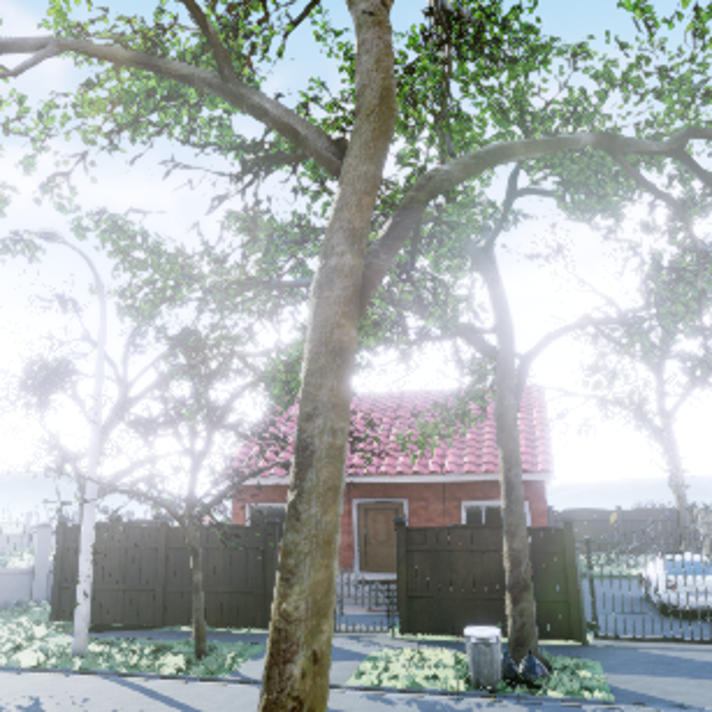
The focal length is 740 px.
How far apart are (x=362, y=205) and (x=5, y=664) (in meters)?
13.6

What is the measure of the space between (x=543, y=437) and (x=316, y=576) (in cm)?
1920

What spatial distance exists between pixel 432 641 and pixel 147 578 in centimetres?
733

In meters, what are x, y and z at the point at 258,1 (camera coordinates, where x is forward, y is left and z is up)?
(10.45, 1.45, 5.21)

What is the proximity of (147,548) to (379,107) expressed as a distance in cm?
1543

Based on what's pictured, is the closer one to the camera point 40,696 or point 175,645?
point 40,696

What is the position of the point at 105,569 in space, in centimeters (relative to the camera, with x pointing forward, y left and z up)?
(1946, 657, -546)

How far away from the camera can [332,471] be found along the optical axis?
6.03 m

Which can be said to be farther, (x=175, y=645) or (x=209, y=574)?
(x=209, y=574)

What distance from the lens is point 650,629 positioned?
59.4 ft

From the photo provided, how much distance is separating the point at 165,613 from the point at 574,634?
31.9ft

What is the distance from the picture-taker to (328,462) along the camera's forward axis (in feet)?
19.7

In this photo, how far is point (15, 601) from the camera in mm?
22453

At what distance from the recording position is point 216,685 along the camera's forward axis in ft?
45.5

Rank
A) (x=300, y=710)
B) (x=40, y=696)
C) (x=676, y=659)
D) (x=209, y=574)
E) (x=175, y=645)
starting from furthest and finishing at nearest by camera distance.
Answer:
(x=209, y=574)
(x=175, y=645)
(x=676, y=659)
(x=40, y=696)
(x=300, y=710)

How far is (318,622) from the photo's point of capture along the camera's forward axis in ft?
19.0

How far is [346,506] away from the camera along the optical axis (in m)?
24.0

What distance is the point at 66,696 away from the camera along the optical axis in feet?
42.4

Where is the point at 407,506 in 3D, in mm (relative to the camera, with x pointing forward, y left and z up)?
(23522, -1505, -4585)

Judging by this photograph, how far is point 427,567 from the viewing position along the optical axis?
1768 centimetres

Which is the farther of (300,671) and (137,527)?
(137,527)

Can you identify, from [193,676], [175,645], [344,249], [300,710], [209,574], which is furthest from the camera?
[209,574]

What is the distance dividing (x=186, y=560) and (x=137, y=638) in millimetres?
2169
